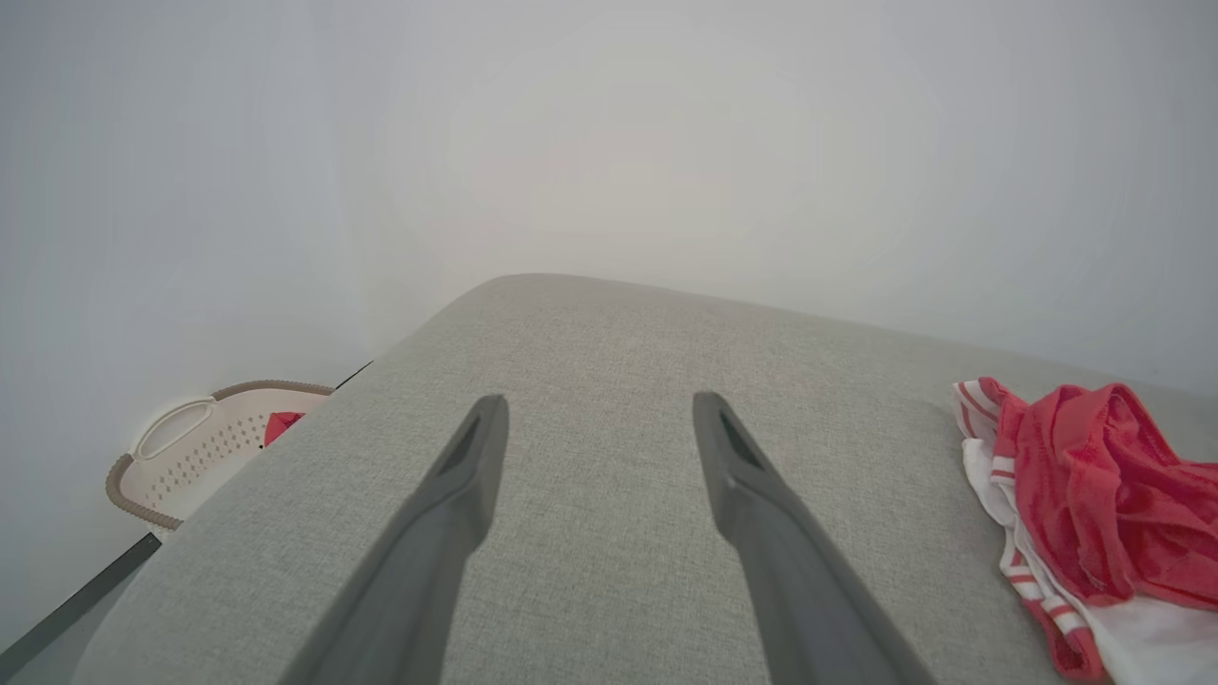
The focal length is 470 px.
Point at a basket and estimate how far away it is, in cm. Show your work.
Pixel: (163, 481)
Opposite edges: (124, 510), (273, 380)
Span in the image = √((273 − 124)² + (510 − 380)²) = 198 px
Physical span ≈ 25.4 cm
Depth = focal length × physical span / span in the image = 470 × 25.4 / 198 = 60.3 cm
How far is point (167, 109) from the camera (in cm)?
52.2
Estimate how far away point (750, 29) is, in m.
0.538
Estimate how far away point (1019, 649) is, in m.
0.207
